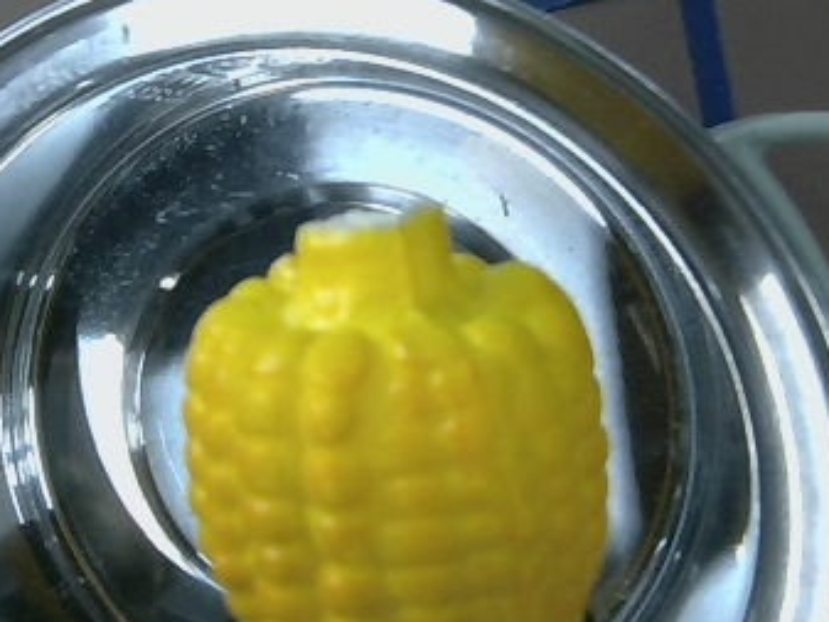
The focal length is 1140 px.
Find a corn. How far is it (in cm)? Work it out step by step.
Position in the image: (394, 394)
Opposite edges: (195, 507), (603, 507)
Span in pixels = 603 - 195 = 408 px
True span ~ 4.7 cm
Distance from the camera = focal length * true span / span in pixels = 1140 * 4.7 / 408 = 13.1 cm
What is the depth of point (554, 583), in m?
0.13
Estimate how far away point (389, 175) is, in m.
0.30
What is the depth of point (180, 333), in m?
0.34
